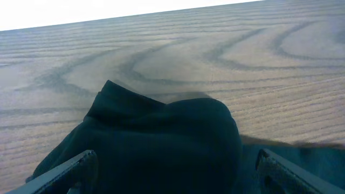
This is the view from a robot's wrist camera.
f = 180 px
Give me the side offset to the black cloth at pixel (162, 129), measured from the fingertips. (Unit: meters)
Roughly 0.011 meters left for the black cloth at pixel (162, 129).

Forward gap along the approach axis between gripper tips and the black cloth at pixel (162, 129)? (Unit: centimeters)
Close to 7.1 centimeters.

